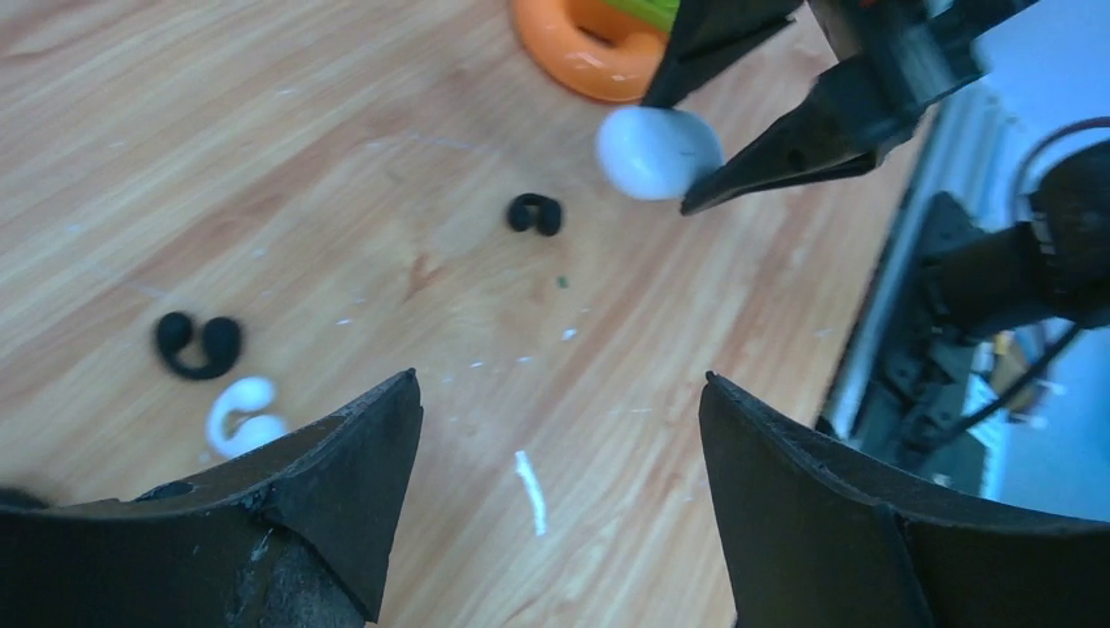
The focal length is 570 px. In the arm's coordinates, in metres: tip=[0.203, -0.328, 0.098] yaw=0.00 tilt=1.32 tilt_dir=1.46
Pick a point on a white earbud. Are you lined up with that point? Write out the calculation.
White earbud: pixel (248, 395)
Going straight down, the gripper lands at: (466, 444)
Error right in the image: about -0.078 m
Error up in the image: about 0.007 m
Image right, in the arm's axes = (cos(yaw), sin(yaw)) = (cos(0.00), sin(0.00)) = (1.000, 0.000)
Image up, in the arm's axes = (-sin(yaw), cos(yaw)) = (0.000, 1.000)
Move = error right * image right + error up * image up = -0.078 * (1.000, 0.000) + 0.007 * (0.000, 1.000) = (-0.078, 0.007) m
Goal = tip + move = (0.203, -0.328) + (-0.078, 0.007) = (0.125, -0.321) m
Distance to move = sqrt((-0.078)^2 + 0.007^2) = 0.078 m
Lined up (within 0.02 m)? 0.078 >= 0.02, so no
